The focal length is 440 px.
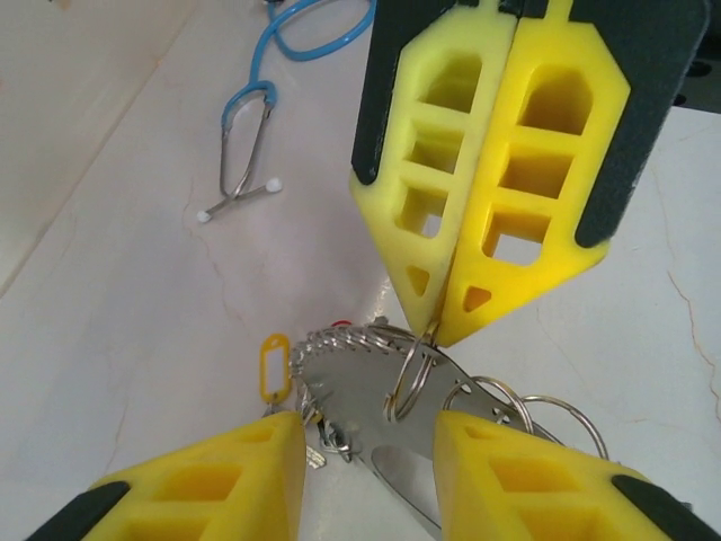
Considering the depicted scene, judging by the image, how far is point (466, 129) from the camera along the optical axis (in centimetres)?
7.9

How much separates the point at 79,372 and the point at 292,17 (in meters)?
0.456

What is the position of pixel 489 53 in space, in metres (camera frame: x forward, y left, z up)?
(0.075, -0.022, 0.037)

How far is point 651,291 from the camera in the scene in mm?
216

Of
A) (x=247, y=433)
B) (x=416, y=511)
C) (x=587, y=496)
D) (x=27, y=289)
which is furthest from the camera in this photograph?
(x=27, y=289)

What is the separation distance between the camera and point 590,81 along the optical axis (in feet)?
0.228

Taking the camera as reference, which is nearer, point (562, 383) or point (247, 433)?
point (247, 433)

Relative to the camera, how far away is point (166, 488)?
6.5 centimetres

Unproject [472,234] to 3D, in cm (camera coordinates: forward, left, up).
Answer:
(8.3, -2.1, 0.7)

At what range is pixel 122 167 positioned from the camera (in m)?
0.526

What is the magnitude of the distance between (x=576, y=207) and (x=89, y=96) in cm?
70.2

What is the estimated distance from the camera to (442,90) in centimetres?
8.7

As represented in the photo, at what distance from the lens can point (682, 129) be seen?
0.252 metres

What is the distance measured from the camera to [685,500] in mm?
173

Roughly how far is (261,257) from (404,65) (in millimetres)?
280

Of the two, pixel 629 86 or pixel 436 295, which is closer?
pixel 629 86

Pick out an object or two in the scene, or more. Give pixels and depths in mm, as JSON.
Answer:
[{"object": "yellow tag", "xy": [274, 366], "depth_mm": 286}]

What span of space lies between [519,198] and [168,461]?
0.074 meters
